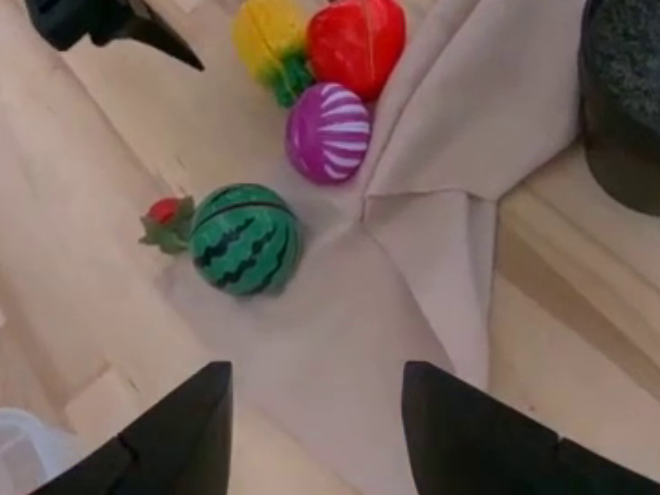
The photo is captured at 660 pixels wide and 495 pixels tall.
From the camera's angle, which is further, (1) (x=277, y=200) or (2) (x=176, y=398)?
(1) (x=277, y=200)

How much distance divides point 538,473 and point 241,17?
36.6cm

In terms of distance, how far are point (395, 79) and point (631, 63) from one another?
0.121 m

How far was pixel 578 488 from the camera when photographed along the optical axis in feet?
0.209

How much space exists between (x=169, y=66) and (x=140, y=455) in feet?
1.343

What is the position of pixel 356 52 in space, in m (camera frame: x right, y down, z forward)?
(0.014, -0.112, 0.353)

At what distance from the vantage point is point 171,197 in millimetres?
392

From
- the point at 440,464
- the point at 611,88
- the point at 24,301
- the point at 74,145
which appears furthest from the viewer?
the point at 74,145

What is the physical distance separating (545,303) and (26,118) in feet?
1.274

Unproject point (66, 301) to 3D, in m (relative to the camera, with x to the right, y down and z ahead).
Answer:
(-0.175, 0.036, 0.379)

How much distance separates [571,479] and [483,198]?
289 millimetres

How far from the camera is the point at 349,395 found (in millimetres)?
322

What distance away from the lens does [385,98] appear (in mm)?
347

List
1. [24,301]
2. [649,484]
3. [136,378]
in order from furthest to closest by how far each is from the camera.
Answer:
[24,301] → [136,378] → [649,484]

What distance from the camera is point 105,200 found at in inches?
15.81

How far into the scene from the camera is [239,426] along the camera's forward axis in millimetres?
330

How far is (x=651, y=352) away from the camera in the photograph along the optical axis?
0.309 meters

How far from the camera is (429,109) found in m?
0.334

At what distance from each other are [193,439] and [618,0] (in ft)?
0.949

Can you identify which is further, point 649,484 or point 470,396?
point 470,396

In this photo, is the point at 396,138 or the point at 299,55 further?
the point at 299,55

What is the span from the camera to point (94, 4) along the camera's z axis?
300 millimetres

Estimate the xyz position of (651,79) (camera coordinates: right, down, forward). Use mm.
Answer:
(133, -69, 266)
